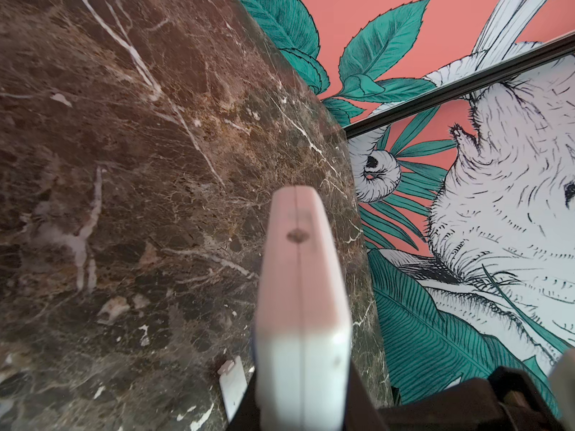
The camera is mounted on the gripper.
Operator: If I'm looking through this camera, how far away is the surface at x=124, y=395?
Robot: 6.0 in
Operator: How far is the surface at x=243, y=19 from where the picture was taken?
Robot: 13.7 in
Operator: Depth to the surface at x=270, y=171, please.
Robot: 13.0 in
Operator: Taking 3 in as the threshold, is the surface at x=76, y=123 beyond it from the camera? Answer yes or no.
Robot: Yes
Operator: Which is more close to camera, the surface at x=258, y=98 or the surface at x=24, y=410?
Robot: The surface at x=24, y=410
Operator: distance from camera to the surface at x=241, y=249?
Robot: 10.1 in
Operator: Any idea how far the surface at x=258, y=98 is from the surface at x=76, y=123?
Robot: 9.1 in
